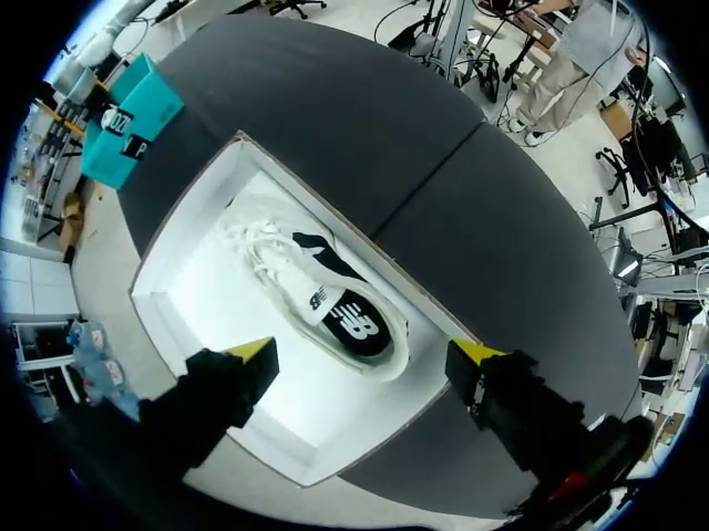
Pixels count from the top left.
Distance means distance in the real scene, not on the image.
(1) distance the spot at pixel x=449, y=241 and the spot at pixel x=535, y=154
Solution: 1542 millimeters.
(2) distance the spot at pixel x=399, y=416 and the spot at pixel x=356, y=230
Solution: 208 millimeters.
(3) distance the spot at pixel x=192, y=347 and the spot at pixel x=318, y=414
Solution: 218 millimeters.
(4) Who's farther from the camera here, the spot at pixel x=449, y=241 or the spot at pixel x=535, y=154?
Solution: The spot at pixel x=535, y=154.
